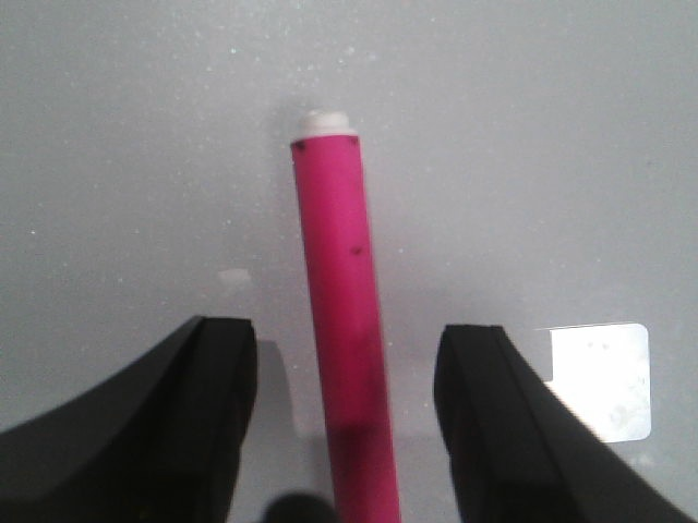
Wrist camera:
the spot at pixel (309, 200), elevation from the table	1.6 cm
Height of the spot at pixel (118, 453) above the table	6.3 cm
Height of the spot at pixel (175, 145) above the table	0.0 cm
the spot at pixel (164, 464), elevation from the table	6.0 cm
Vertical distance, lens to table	13.0 cm
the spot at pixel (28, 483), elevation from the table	7.2 cm
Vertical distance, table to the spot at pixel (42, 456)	6.7 cm
